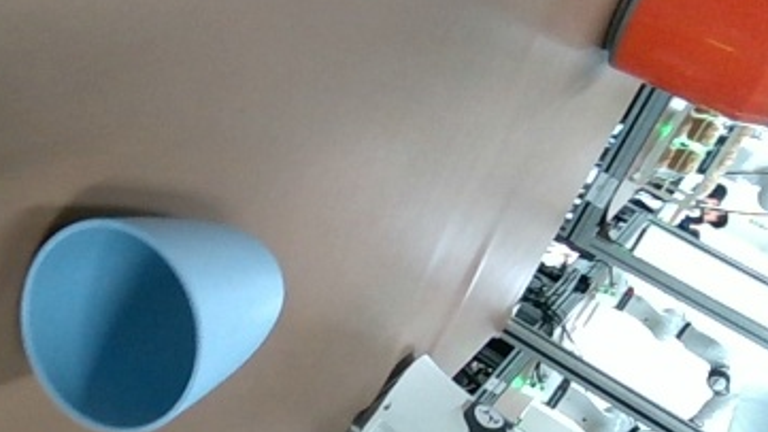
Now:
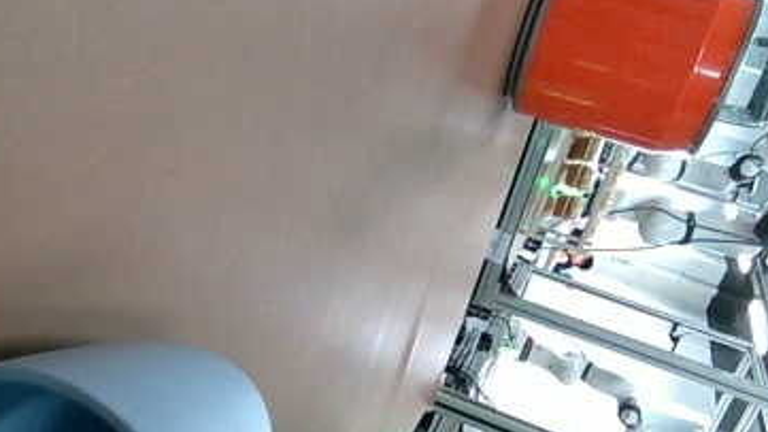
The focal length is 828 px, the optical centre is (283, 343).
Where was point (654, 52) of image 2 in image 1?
[749, 25]
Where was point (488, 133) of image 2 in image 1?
[582, 81]
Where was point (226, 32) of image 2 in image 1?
[295, 11]
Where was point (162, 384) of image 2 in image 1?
[205, 243]
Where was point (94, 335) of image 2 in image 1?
[176, 210]
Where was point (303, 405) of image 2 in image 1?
[348, 297]
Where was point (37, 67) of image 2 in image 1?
[157, 39]
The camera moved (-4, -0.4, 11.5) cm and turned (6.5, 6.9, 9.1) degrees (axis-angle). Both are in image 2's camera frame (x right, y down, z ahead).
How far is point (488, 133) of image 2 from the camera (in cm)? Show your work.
Same point in image 1: (582, 81)
Lens distortion: small
Without the rotation = (582, 81) rotated by (-6.5, -6.9, -9.1) degrees = (432, 154)
Parallax in x = 432 - 488 = -56 px
Pixels from centre = 432 - 283 = 149 px
Depth = (focal length · move right - pixels from centre · move ahead) / parallax = (828 · (-4) - 149 · 11.5) / (-56) = (-3312 - 1713.5) / (-56) = -5025.5 / (-56) = 89.7 cm
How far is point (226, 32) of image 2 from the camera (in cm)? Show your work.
Same point in image 1: (295, 11)
Lens distortion: small
Without the rotation = (295, 11) rotated by (-6.5, -6.9, -9.1) degrees = (153, 123)
Parallax in y = 123 - 32 = 91 px
Pixels from centre = 123 - 343 = -220 px
Depth = (focal length · move down - pixels from centre · move ahead) / parallax = (828 · (-0.4) - (-220) · 11.5) / 91 = (-331.2 - (-2530)) / 91 = 2198.8 / 91 = 24.2 cm
